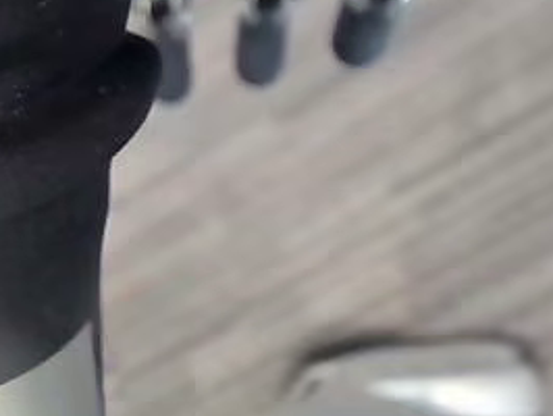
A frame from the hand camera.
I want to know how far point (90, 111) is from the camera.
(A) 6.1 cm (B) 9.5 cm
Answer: A
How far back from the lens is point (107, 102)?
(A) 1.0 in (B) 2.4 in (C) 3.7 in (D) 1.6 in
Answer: B
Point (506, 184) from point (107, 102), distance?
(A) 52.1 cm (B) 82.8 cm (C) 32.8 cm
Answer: A
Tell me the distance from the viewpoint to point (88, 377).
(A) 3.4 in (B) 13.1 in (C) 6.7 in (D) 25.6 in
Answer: A
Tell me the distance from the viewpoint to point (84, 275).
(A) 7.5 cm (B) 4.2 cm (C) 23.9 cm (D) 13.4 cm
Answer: A
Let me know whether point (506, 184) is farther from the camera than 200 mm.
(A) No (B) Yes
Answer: B
